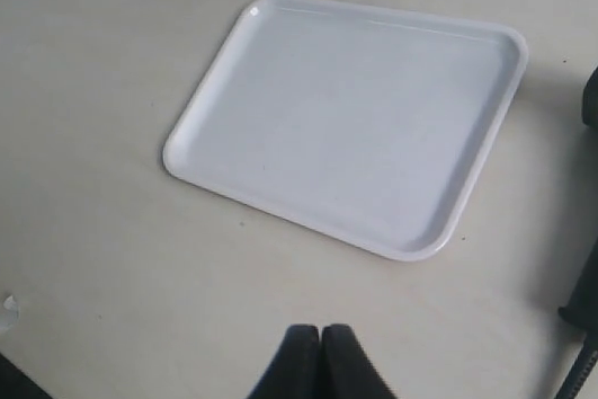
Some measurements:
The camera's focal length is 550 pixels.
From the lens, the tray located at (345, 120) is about 0.438 meters away.
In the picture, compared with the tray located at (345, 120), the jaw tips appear lower.
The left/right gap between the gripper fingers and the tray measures 0.024 meters to the right.
